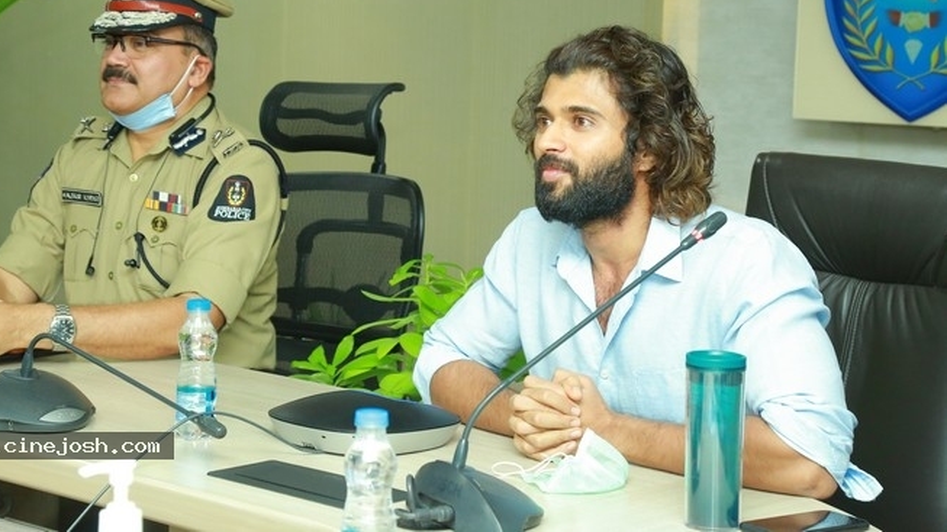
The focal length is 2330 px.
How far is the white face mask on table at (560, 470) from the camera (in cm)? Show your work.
Edge pixels: (497, 476), (603, 438)
Actual size ≈ 15.1 cm
Apparent size = sqrt((603 - 497)^2 + (476 - 438)^2) = 113 px
Depth = focal length * actual size / apparent size = 2330 * 15.1 / 113 = 311.4 cm
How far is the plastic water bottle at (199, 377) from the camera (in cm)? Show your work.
Edge pixels: (198, 296), (195, 439)
Actual size ≈ 21.7 cm
Apparent size = sqrt((198 - 195)^2 + (439 - 296)^2) = 143 px
Depth = focal length * actual size / apparent size = 2330 * 21.7 / 143 = 353.6 cm
